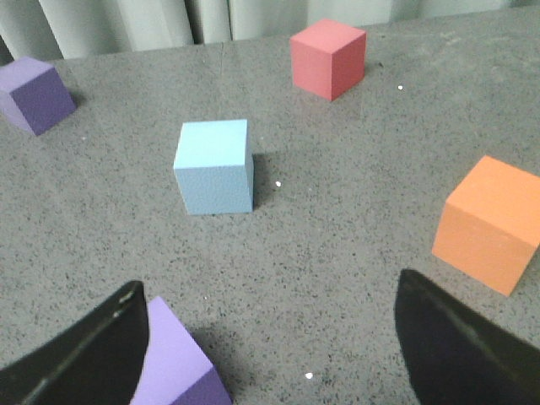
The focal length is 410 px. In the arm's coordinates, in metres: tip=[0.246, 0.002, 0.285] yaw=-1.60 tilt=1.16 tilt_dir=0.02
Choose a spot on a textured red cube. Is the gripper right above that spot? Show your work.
Textured red cube: at (329, 50)
Spot straight below the gripper: below the picture
Error right in the picture ≈ 0.051 m
Error up in the picture ≈ 0.366 m
Picture right, in the arm's axes = (cos(yaw), sin(yaw)) = (cos(-1.60), sin(-1.60)) = (-0.029, -1.000)
Picture up, in the arm's axes = (-sin(yaw), cos(yaw)) = (1.000, -0.029)
Move = error right × picture right + error up × picture up = 0.051 × (-0.029, -1.000) + 0.366 × (1.000, -0.029) = (0.365, -0.062) m
Target = tip + move = (0.246, 0.002) + (0.365, -0.062) = (0.611, -0.060) m
Distance to move = √(0.365² + (-0.062)²) = 0.370 m
Lined up (within 0.02 m)? 0.370 ≥ 0.02, so no
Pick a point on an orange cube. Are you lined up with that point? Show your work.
Orange cube: at (488, 232)
Spot straight below the gripper: below the picture
Error right in the picture ≈ 0.127 m
Error up in the picture ≈ 0.117 m
Picture right, in the arm's axes = (cos(yaw), sin(yaw)) = (cos(-1.60), sin(-1.60)) = (-0.029, -1.000)
Picture up, in the arm's axes = (-sin(yaw), cos(yaw)) = (1.000, -0.029)
Move = error right × picture right + error up × picture up = 0.127 × (-0.029, -1.000) + 0.117 × (1.000, -0.029) = (0.113, -0.130) m
Target = tip + move = (0.246, 0.002) + (0.113, -0.130) = (0.359, -0.128) m
Distance to move = √(0.113² + (-0.130)²) = 0.172 m
Lined up (within 0.02 m)? 0.172 ≥ 0.02, so no
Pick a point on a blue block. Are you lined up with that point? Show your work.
Blue block: at (214, 159)
Spot straight below the gripper: below the picture
Error right in the picture ≈ -0.061 m
Error up in the picture ≈ 0.204 m
Picture right, in the arm's axes = (cos(yaw), sin(yaw)) = (cos(-1.60), sin(-1.60)) = (-0.029, -1.000)
Picture up, in the arm's axes = (-sin(yaw), cos(yaw)) = (1.000, -0.029)
Move = error right × picture right + error up × picture up = -0.061 × (-0.029, -1.000) + 0.204 × (1.000, -0.029) = (0.206, 0.055) m
Target = tip + move = (0.246, 0.002) + (0.206, 0.055) = (0.452, 0.057) m
Distance to move = √(0.206² + 0.055²) = 0.213 m
Lined up (within 0.02 m)? 0.213 ≥ 0.02, so no
